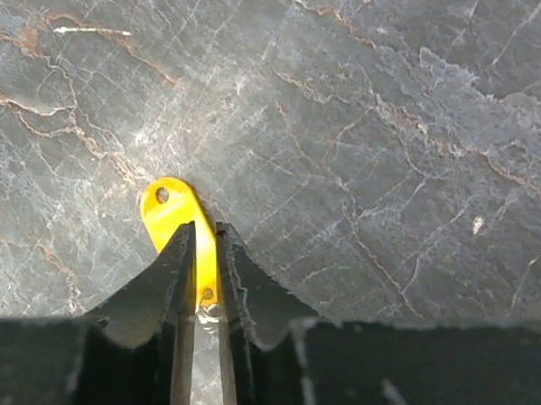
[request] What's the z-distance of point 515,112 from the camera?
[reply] Close to 163 millimetres.
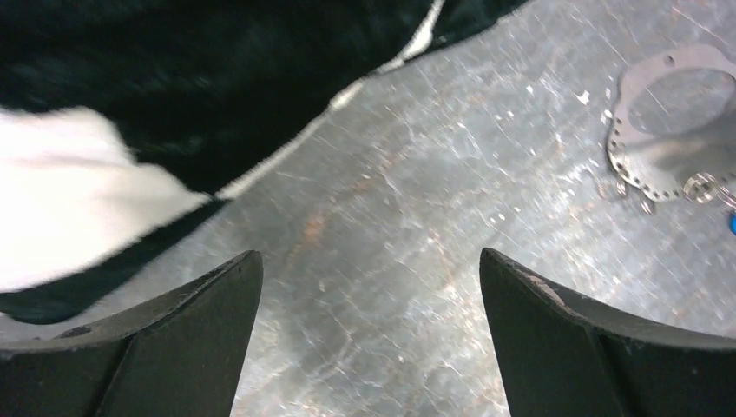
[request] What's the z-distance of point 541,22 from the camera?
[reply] Close to 289 millimetres.
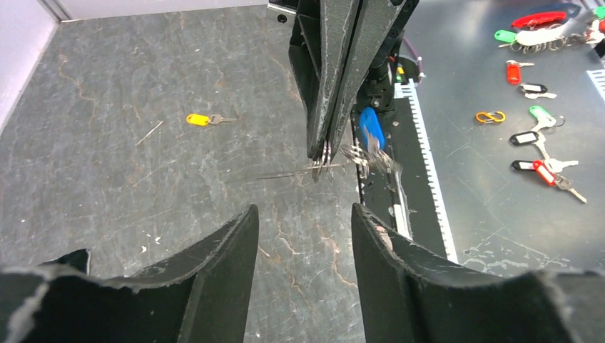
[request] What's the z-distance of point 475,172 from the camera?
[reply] Close to 513 millimetres.
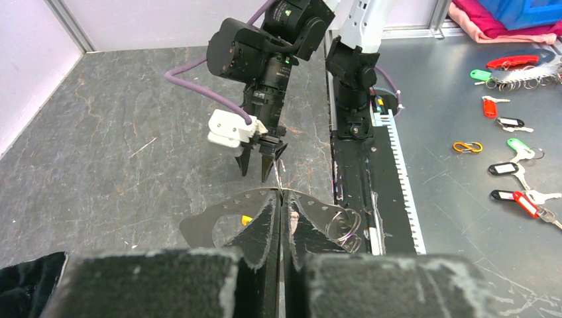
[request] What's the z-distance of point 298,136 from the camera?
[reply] Close to 583 millimetres.
